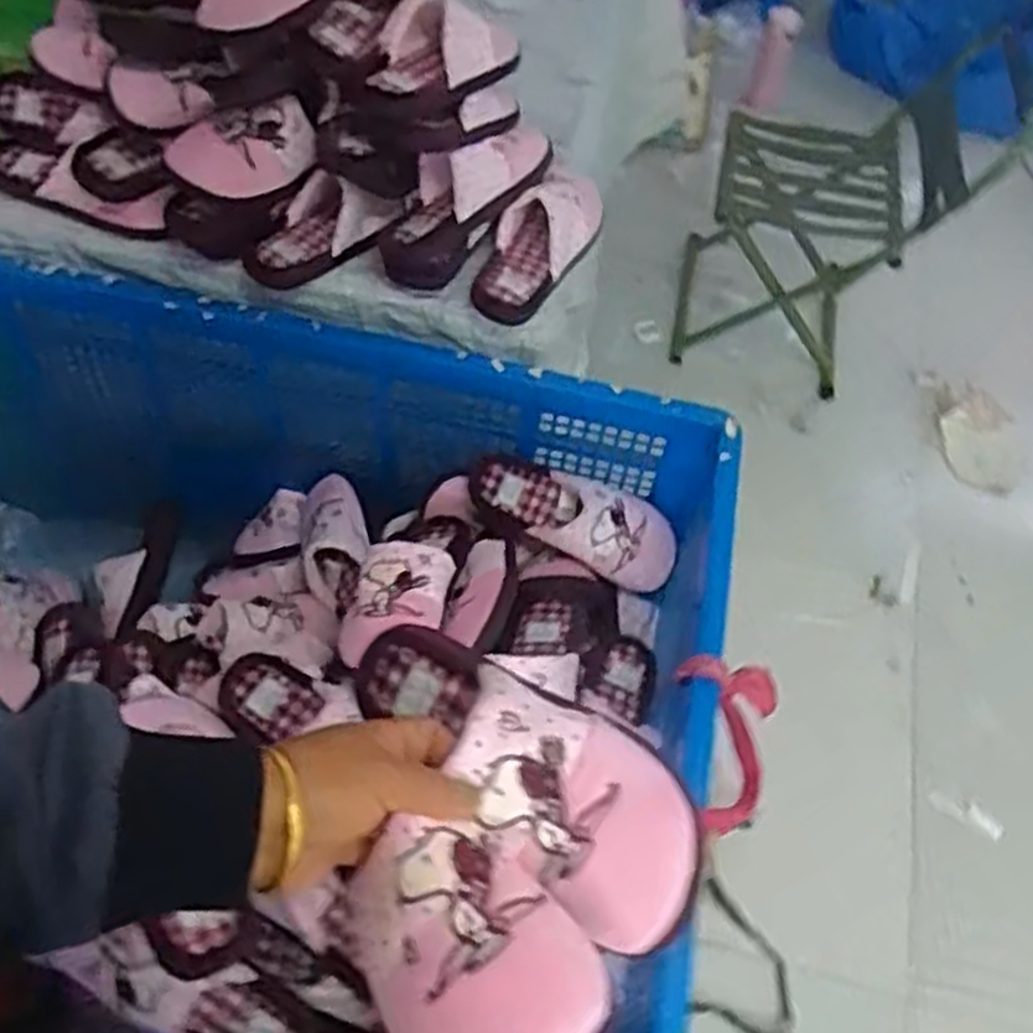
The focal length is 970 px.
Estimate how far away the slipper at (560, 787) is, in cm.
54.1
